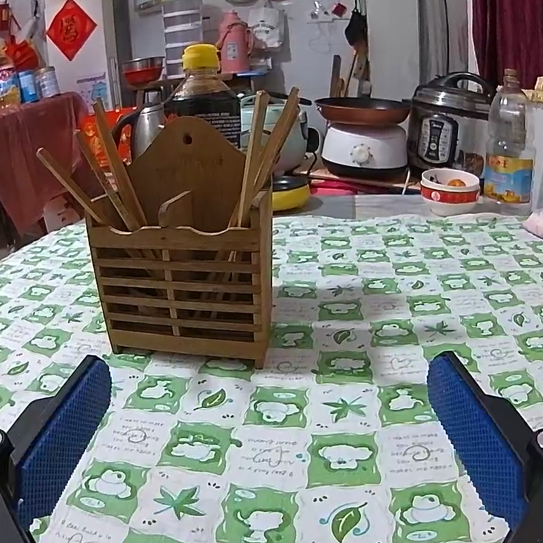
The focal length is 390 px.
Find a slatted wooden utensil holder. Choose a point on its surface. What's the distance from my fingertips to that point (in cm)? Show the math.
Where the fingertips would meet: at (273, 354), depth ≈ 12.9 cm
Slatted wooden utensil holder: at (203, 295), depth ≈ 30.4 cm
Ahead = object depth - fingertip depth = 30.4 - 12.9 = 17.5 cm
Right of the fingertips ≈ -5.3 cm
Down from the fingertips ≈ 0.1 cm
Distance = √(ahead² + right² + down²) = √(17.5² + (-5.3)² + 0.1²) = 18.3 cm
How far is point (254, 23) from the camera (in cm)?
212.5
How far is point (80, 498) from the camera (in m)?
0.180
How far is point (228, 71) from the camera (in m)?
2.064
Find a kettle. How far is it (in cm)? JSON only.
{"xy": [147, 120], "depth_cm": 107.2}
